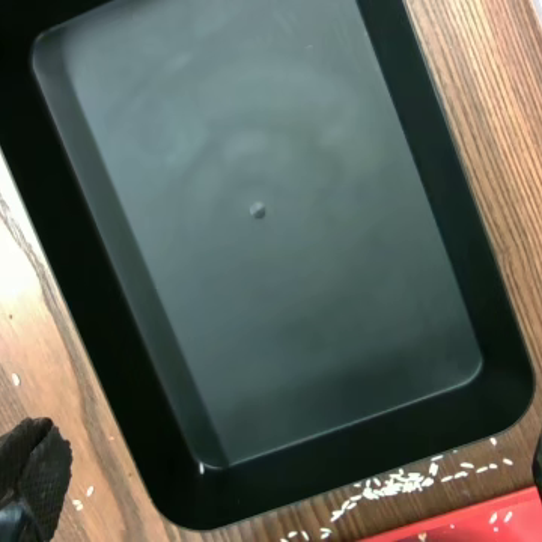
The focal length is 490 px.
**Which vertical adjustment, up or down in the camera picture, aims the jaws straight at the black tray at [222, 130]?**
up

**Robot self-check: advance 10 centimetres in gripper direction; still short of the black tray? Return a boolean.**
True

**The black tray is to the right of the end effector, true? Return a boolean.**
False

